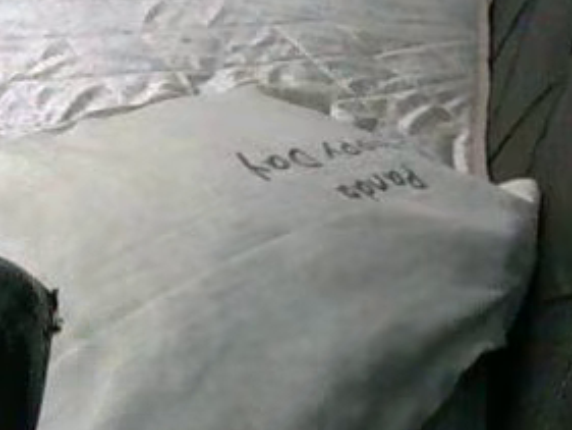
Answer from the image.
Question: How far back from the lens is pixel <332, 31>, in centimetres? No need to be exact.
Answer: 111 cm

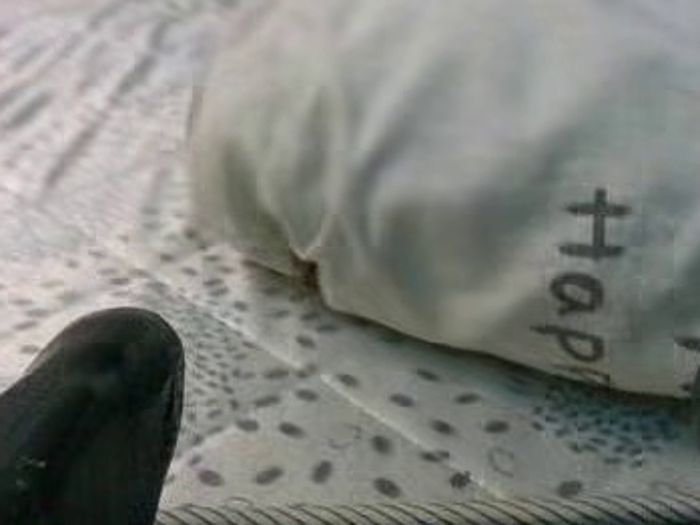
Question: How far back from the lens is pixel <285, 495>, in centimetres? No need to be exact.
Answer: 24 cm

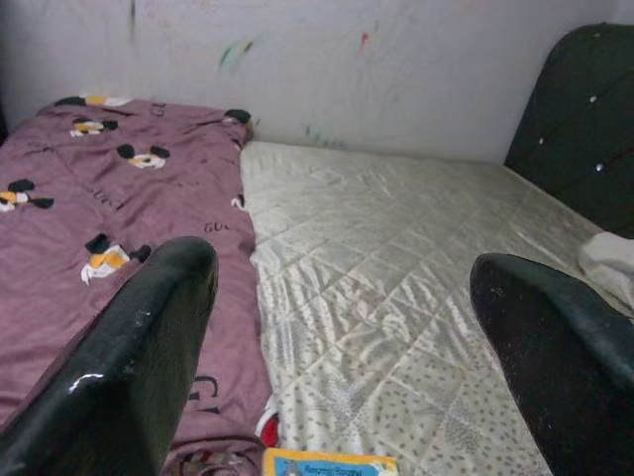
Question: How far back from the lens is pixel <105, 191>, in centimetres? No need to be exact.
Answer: 89 cm

